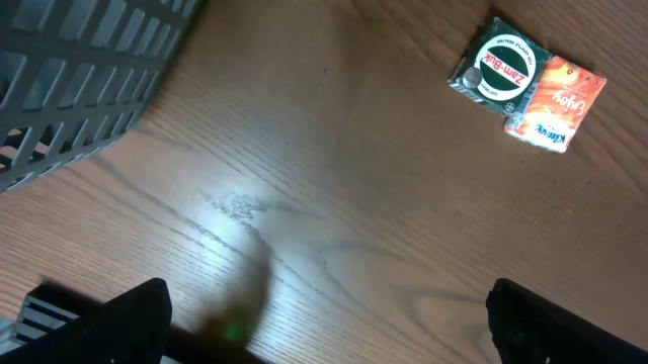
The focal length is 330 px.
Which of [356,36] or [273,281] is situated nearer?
[356,36]

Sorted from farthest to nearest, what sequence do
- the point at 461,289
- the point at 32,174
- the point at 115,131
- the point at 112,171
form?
the point at 461,289
the point at 112,171
the point at 115,131
the point at 32,174

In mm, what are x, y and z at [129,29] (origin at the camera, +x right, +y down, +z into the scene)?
(-113, -88, 187)

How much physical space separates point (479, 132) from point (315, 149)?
16.3 centimetres

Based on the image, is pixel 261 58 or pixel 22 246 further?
pixel 22 246

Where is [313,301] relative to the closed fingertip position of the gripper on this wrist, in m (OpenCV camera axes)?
(-0.014, 0.097, 0.266)

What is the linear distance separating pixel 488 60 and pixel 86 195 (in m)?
0.402

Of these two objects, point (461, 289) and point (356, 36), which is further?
point (461, 289)

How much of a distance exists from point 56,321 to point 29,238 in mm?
90

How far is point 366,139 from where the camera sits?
1.056ft

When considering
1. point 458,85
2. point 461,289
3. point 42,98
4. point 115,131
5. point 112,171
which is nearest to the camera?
point 42,98

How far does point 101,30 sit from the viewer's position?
0.543 ft

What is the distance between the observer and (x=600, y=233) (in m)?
0.353

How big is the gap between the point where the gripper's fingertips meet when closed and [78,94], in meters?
0.180

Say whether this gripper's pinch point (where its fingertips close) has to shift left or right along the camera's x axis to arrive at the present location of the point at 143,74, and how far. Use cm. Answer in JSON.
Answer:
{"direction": "left", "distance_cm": 13.7}

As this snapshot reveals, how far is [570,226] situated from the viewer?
35.0 cm

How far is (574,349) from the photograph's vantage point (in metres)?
0.061

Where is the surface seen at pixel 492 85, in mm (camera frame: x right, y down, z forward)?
(148, -87, 291)

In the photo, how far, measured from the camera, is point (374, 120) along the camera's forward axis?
1.045 ft

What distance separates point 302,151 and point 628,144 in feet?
1.087

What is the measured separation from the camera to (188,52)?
0.299m

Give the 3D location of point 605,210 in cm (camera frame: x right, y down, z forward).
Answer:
(29.8, 3.0, 34.7)

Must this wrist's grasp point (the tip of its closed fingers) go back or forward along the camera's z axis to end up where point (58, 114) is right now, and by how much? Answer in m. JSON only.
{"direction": "forward", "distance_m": 0.077}

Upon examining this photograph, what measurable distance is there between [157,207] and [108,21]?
8.10 inches

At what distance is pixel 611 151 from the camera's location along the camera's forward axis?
0.333 metres

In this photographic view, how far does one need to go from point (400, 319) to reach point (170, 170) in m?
0.293

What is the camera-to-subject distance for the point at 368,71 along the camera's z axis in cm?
30.8
